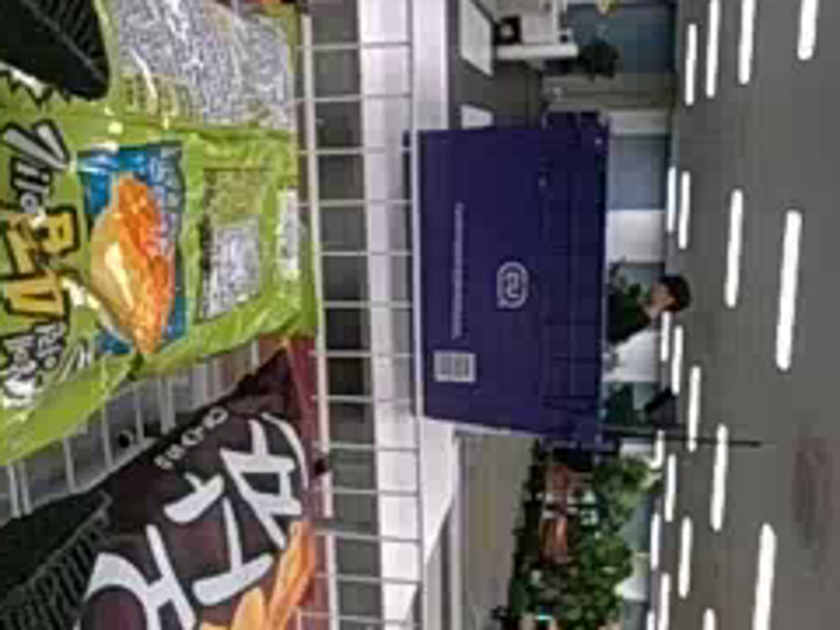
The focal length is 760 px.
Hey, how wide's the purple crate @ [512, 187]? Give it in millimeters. Approximately 293 millimeters.
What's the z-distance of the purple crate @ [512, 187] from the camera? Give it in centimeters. 120.1 centimeters from the camera.
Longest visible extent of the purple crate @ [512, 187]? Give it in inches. Approximately 19.3 inches.
